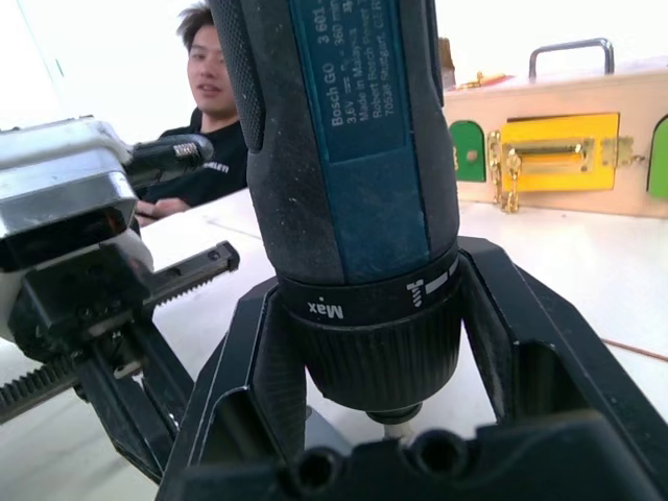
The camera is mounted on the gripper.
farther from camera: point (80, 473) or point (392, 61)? Point (80, 473).
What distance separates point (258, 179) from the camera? 7 centimetres.
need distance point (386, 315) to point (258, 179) 3 centimetres.
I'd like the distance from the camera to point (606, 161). 36 centimetres.
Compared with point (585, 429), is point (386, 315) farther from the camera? Yes.
